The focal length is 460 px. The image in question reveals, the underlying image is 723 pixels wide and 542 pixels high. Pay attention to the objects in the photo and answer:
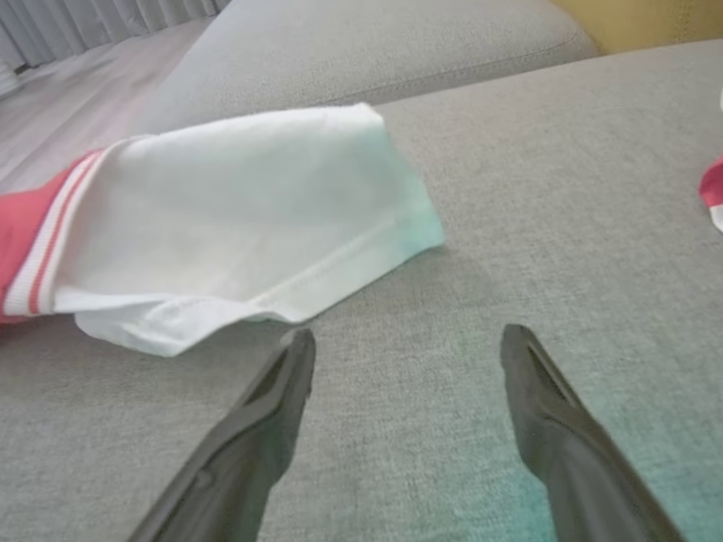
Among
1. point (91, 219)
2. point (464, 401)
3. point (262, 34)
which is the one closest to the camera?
point (464, 401)

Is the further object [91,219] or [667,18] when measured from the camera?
[667,18]

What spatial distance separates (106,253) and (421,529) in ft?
0.442

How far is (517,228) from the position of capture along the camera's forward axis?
0.589 feet

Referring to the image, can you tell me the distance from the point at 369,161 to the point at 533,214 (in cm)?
7.2

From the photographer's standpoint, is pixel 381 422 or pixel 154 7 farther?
pixel 154 7

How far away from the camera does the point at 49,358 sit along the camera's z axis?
0.188 m

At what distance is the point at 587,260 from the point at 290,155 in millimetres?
108

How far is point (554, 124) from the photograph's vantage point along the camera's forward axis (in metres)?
0.240

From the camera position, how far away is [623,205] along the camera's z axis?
0.177 metres

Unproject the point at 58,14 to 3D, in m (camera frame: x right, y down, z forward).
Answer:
(-1.938, -1.646, 3.197)

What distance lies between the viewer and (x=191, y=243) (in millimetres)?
169

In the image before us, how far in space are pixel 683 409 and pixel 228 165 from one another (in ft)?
0.507

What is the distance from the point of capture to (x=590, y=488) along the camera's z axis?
0.210 feet

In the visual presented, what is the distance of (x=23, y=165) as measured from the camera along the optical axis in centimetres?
172.0

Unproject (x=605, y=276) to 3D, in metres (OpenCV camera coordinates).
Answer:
(0.083, 0.002, 0.151)

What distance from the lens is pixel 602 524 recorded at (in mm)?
59

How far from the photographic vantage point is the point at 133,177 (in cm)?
16.4

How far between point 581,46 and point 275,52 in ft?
1.136

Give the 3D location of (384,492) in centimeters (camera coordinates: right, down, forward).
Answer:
(0.6, 5.7, 11.6)

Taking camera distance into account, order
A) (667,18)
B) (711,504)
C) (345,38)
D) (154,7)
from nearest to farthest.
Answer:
(711,504) → (667,18) → (345,38) → (154,7)

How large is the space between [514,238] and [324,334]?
0.265ft

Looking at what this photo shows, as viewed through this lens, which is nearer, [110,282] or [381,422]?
[381,422]
